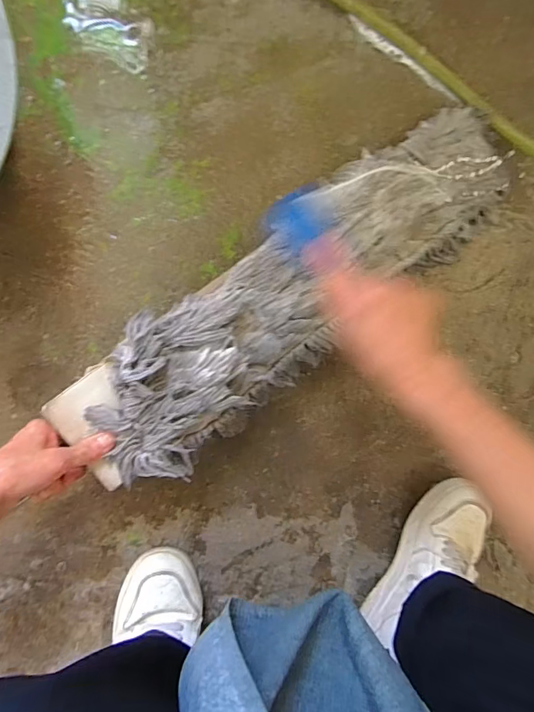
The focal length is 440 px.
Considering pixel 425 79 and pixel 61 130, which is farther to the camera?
pixel 425 79

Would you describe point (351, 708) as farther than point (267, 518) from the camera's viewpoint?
No

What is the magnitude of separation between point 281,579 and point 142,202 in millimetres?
502

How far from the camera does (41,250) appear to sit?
509 millimetres

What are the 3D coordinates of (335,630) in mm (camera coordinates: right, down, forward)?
(60, 239, 383)

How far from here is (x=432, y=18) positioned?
0.568m

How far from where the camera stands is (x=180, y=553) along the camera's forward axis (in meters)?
0.528

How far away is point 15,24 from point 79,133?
0.420 feet

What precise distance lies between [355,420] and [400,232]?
241 millimetres

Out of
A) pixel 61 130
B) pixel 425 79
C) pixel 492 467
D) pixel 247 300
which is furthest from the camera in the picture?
pixel 425 79

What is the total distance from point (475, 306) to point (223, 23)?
47.8cm

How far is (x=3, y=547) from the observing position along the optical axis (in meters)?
0.505

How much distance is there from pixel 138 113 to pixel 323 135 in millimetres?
226

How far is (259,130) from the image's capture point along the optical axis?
544 mm

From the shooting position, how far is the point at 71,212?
513 millimetres

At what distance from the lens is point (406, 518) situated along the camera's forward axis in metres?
0.581

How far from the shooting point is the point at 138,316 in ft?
1.461

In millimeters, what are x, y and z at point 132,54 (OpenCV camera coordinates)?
(-157, -354, 514)

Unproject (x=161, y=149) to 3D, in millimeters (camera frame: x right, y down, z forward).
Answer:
(-127, -248, 526)

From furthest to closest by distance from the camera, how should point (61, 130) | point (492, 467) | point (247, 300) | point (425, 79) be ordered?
point (425, 79)
point (61, 130)
point (247, 300)
point (492, 467)

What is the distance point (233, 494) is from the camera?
0.557 m

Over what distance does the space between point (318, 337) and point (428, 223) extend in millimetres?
203
